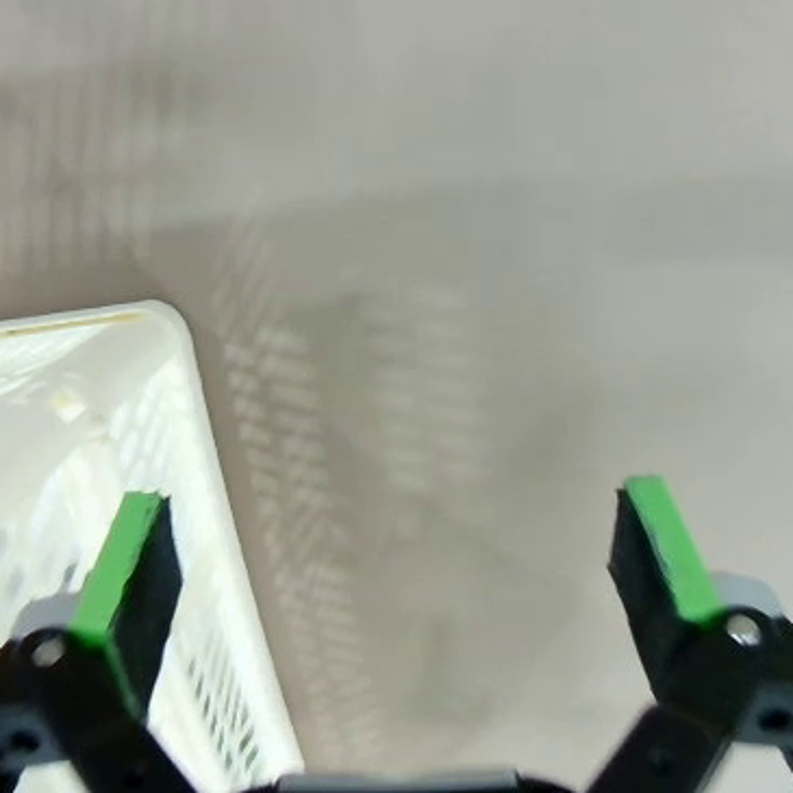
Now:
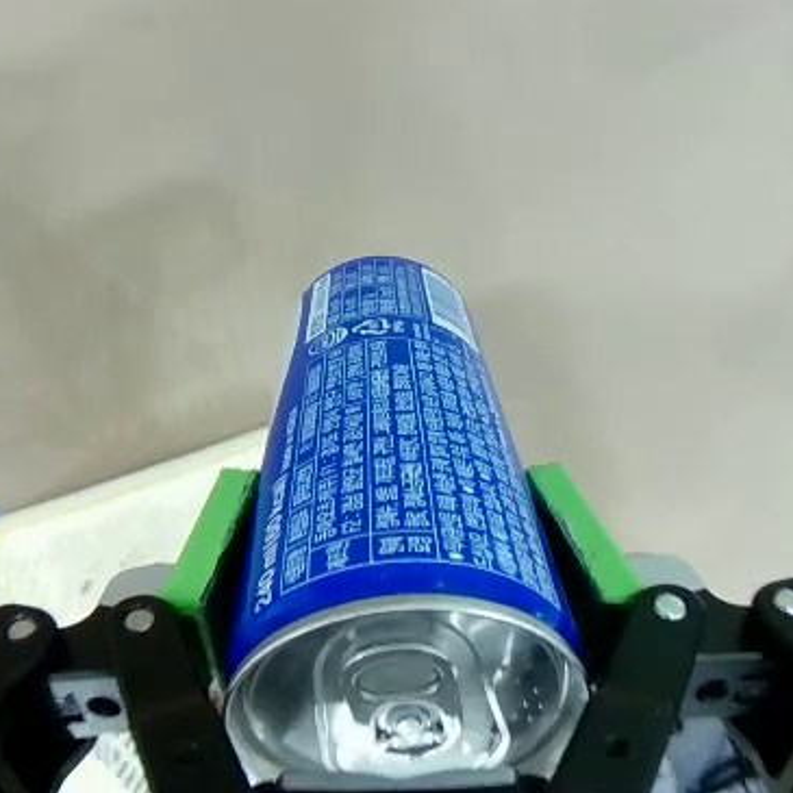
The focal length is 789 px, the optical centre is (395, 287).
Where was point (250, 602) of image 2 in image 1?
on the gripper
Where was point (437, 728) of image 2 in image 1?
out of view
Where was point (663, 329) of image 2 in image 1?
[723, 309]
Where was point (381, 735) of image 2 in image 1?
out of view
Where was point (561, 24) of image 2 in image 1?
out of view
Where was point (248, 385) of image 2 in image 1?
[112, 240]
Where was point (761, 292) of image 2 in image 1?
out of view
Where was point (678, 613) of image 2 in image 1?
on the gripper
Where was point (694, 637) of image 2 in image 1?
on the gripper
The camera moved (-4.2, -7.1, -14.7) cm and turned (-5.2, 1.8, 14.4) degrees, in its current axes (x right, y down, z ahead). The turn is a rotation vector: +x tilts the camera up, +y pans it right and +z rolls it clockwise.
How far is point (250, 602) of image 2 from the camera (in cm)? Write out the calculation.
Match in image 1: it moves with the camera, so can't triangulate
Depth ≈ 10.4 cm
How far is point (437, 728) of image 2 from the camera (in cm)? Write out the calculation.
Match in image 1: out of view, so can't triangulate
Depth ≈ 9.8 cm
